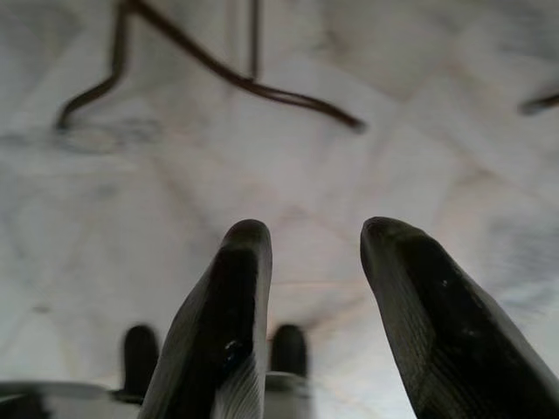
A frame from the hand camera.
Q1. I'm trying to figure out if the surface at (230, 281) or the surface at (336, 207) is closer to the camera. Which? Answer in a sentence.
A1. Of the surface at (230, 281) and the surface at (336, 207), the shallower in depth is the surface at (230, 281).

Q2. Estimate the distance that separates the surface at (384, 85) and the surface at (458, 139). (Unit: centimetres) Answer in a sentence.
A2. Going straight from the surface at (384, 85) to the surface at (458, 139) covers 20 cm.

Q3. Checking: how far is the surface at (68, 193) from my camera right now? (Unit: centimetres) Answer in a sentence.
A3. The camera is separated from the surface at (68, 193) by 78 cm.

Q4. Does the gap between the lens and the surface at (484, 72) exceed 40 cm?
A4. yes

Q5. Is the surface at (384, 85) more in the foreground than the surface at (261, 347)?
A5. no

Q6. Estimate the true distance between the surface at (68, 193) and the surface at (261, 347). (Unit: centimetres) Answer in a sentence.
A6. Taking depth into account, the surface at (68, 193) and the surface at (261, 347) are 86 cm apart.

Q7. Tell me the distance from the viewpoint to the surface at (458, 139). (Unit: centimetres) Answer in a sentence.
A7. The depth at the surface at (458, 139) is 78 cm.

